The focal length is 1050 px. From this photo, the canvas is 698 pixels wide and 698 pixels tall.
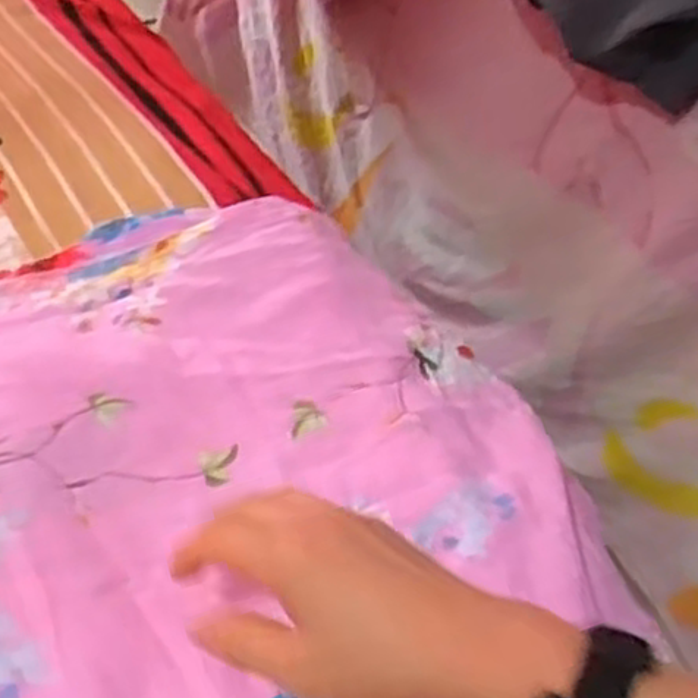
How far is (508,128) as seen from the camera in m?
0.94

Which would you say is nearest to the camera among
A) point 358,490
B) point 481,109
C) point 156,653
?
point 156,653

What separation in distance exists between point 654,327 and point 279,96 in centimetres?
57.2

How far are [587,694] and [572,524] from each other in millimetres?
198

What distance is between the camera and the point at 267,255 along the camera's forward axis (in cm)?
62.9

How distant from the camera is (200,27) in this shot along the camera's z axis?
1.32m

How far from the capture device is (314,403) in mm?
579

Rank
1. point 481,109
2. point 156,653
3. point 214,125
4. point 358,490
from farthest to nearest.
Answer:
1. point 481,109
2. point 214,125
3. point 358,490
4. point 156,653

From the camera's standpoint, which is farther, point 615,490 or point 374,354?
point 615,490

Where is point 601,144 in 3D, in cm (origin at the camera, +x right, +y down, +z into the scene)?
(20.4, -16.7, 86.2)

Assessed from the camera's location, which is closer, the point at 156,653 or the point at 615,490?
the point at 156,653

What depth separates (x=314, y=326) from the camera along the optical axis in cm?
60.6

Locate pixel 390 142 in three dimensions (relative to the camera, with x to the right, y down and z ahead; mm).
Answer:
(43, -215, 1093)

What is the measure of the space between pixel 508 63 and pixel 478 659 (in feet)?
2.13

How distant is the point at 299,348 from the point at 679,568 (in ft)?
1.64

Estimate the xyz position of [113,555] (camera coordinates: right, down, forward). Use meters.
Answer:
(-0.113, 0.099, 0.504)

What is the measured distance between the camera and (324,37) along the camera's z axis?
112.5cm

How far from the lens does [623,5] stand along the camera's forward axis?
0.74 meters

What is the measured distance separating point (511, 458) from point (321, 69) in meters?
0.69

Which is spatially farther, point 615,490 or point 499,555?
point 615,490

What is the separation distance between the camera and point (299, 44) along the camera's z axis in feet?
3.87

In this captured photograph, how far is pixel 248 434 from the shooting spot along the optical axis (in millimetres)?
563

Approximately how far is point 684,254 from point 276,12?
1.921 feet
